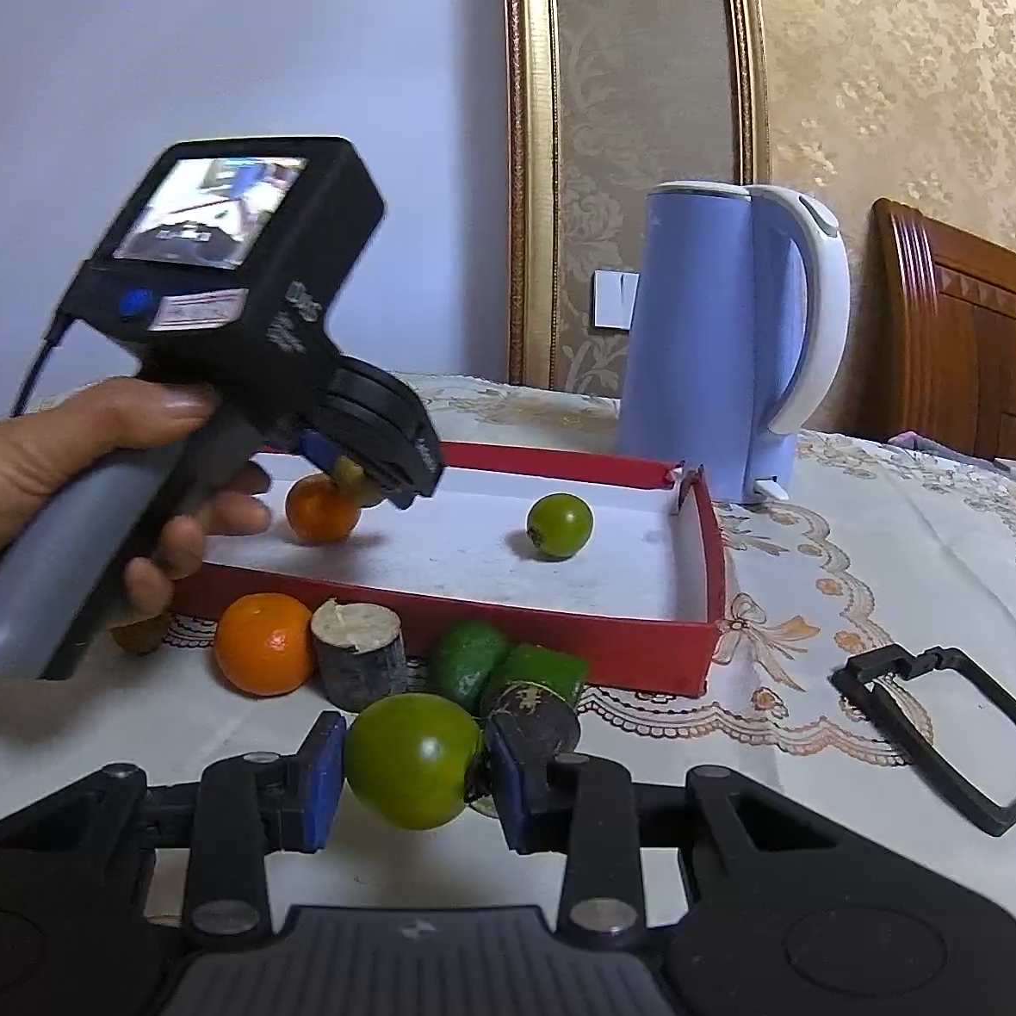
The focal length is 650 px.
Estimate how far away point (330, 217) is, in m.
0.152
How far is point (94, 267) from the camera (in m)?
0.162
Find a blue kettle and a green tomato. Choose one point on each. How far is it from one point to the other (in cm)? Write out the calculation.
Blue kettle: at (726, 374), depth ≈ 38.3 cm
Green tomato: at (411, 747), depth ≈ 12.1 cm
Gap across the image ≈ 26.9 cm
Depth gap = 38.3 - 12.1 = 26.2 cm
Distance = √(gap across the image² + depth gap²) = √(26.9² + 26.2²) = 37.6 cm
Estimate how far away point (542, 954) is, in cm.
5.2
